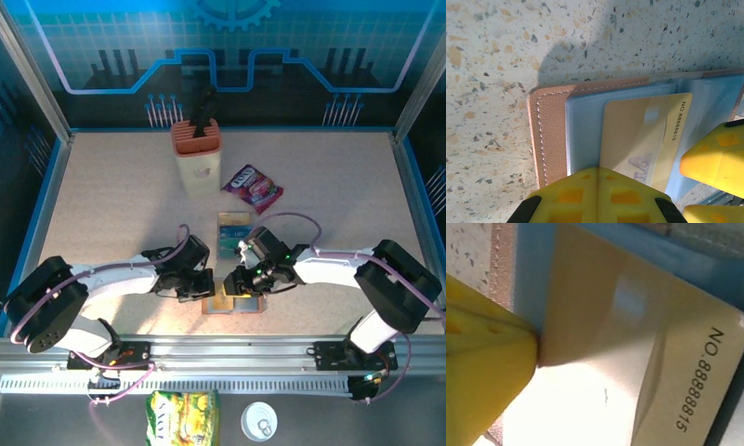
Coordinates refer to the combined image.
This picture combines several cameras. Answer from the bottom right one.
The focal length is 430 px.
What is the Euclidean distance between the surface at 617,277 and the yellow credit card at 624,409? (in centimetres) Answer in JSON.
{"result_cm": 3.1}
Now find how far the surface at 570,350 is from the surface at 644,394. (in centimetres) Answer in JSON.
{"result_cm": 2.6}
how far away is the surface at 665,434 from the camera in this shot
(in centimetres) Answer in JSON.
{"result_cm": 9.4}
Looking at this photo, what's the depth of the yellow credit card at 624,409? (in centimetres) Answer in JSON.
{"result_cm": 10.2}
Please tell me the depth of the surface at 676,250 as seen from the camera. (in centimetres) Answer in JSON.
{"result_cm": 8.7}
